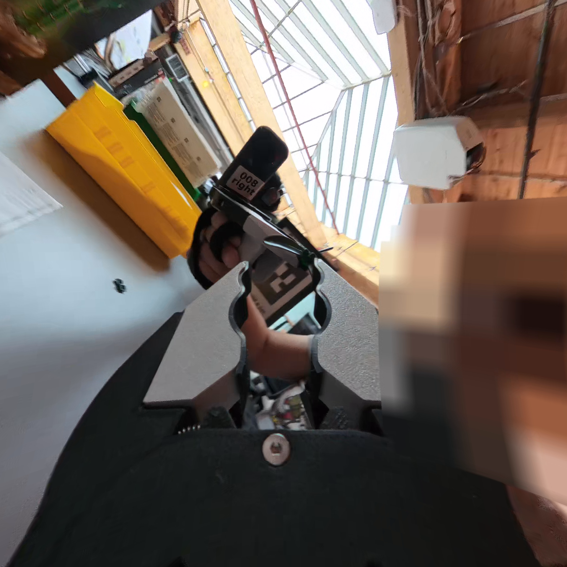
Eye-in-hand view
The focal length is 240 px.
the depth at the point at column 406, row 31 in metres?
Answer: About 1.93 m
distance from camera to the point at column 223, row 49 in metres?
Answer: About 4.87 m
From the camera, how far is the point at column 203, row 367 in metres?
Answer: About 0.07 m
Estimate, in the real 3D scene, the distance from the point at column 491, row 34 to the point at column 524, row 29. Answer in metres.
Answer: About 0.23 m
Checking: how far is the point at column 406, row 31 from the point at column 336, row 18 in metres?
Answer: About 3.99 m
Is the point at column 336, row 18 at less than 2 m from the camera?
Answer: No
